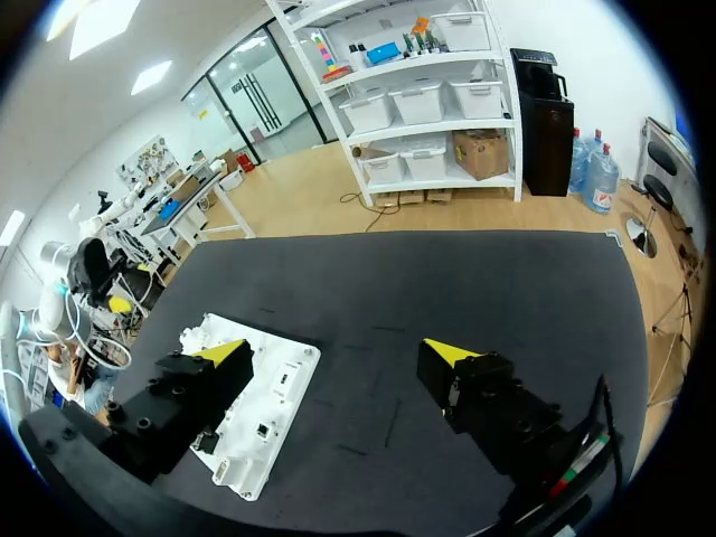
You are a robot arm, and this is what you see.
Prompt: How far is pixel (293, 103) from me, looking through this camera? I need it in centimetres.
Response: 270.4 centimetres

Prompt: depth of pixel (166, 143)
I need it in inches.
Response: 104.1 inches

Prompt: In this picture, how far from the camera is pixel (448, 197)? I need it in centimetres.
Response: 140.3 centimetres

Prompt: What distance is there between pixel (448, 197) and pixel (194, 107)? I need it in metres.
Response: 4.180 metres

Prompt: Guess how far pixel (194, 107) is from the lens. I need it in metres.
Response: 2.781 metres

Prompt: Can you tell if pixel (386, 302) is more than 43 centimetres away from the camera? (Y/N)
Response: N

